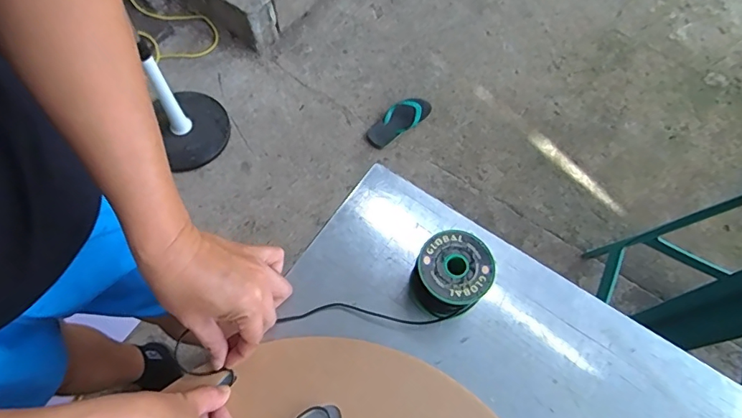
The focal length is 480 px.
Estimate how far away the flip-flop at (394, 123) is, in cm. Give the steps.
Endpoints: (367, 141), (427, 101)
Actual size ~ 22.4 cm
Size in the image = sqrt((427 - 367)**2 + (141 - 101)**2) = 72 px
Depth = focal length * actual size / size in the image = 480 * 22.4 / 72 = 149.3 cm
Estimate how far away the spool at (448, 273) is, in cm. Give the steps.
Endpoints: (452, 229), (452, 316)
Actual size ~ 8.5 cm
Size in the image = 316 - 229 = 87 px
Depth = focal length * actual size / size in the image = 480 * 8.5 / 87 = 46.9 cm
